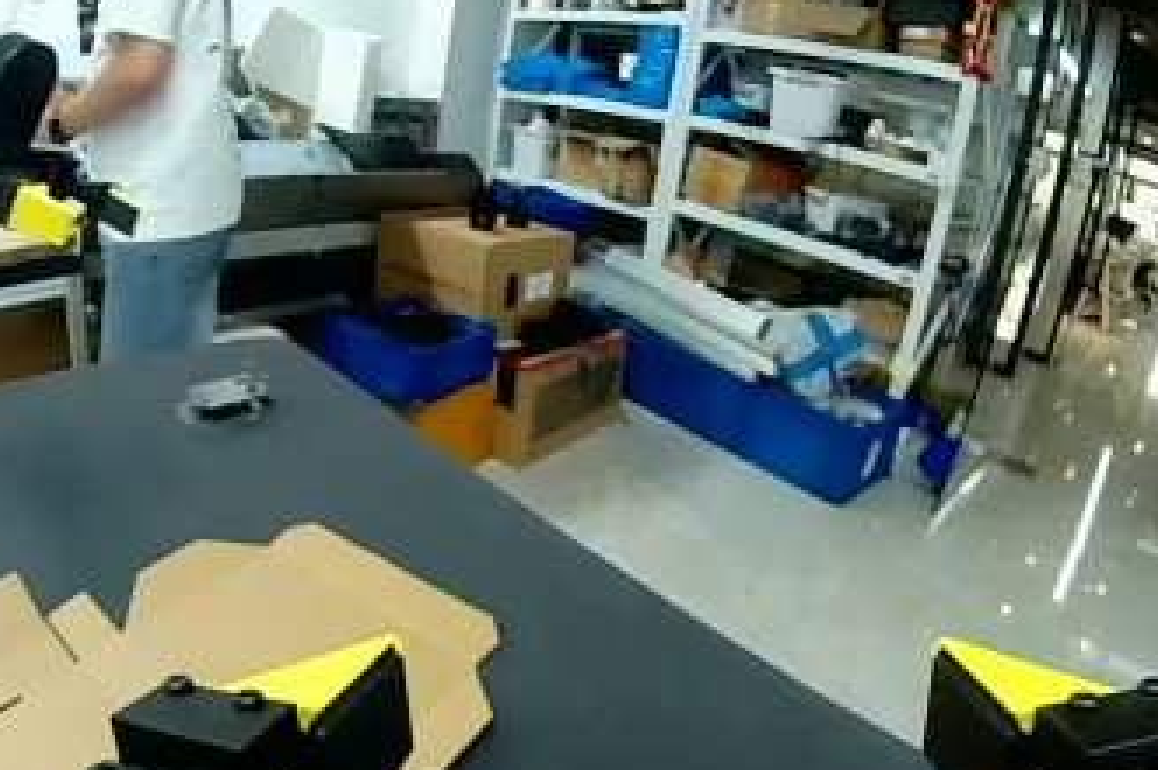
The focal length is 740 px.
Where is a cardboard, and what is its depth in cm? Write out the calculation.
Position in the image: (718, 176)
Edge pixels: (687, 178), (806, 178)
Apparent span = 806 - 687 = 119 px
Actual span: about 47.8 cm
Distance = focal length * actual span / apparent span = 740 * 47.8 / 119 = 297.2 cm
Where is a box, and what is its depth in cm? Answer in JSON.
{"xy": [502, 278], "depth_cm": 208.9}
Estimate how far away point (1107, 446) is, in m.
3.18
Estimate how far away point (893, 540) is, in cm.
211.4
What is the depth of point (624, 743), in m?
0.39
